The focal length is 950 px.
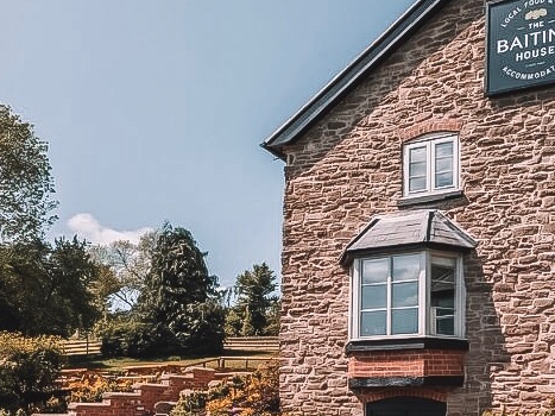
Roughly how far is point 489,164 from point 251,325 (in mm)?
34718

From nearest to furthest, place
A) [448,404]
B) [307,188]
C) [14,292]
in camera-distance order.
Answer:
[448,404] < [307,188] < [14,292]

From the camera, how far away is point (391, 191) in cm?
1927

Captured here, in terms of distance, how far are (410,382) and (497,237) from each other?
3140 mm

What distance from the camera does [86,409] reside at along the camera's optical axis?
21393mm

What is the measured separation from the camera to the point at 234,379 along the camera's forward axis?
22.5 m

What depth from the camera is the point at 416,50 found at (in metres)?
19.4

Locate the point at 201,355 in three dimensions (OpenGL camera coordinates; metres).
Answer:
(-3.33, -6.57, -43.30)

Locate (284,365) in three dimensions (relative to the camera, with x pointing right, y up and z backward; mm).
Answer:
(165, -3291, -20190)

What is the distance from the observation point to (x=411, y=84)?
63.6ft

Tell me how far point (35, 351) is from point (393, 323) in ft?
29.5

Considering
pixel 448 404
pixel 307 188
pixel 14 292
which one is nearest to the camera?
pixel 448 404

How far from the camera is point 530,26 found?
1770 cm

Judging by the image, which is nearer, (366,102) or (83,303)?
(366,102)

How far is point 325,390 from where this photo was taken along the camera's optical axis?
19.4 metres

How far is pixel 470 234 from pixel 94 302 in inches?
1437

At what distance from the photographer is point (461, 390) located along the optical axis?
17.5 meters

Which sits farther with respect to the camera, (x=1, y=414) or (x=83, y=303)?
(x=83, y=303)

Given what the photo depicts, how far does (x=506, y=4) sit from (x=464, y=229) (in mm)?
4518

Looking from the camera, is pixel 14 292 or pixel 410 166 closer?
pixel 410 166

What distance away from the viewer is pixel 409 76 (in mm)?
19422

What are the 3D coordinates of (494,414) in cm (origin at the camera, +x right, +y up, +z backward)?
(386, -367, -1679)

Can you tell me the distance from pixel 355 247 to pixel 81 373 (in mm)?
13966
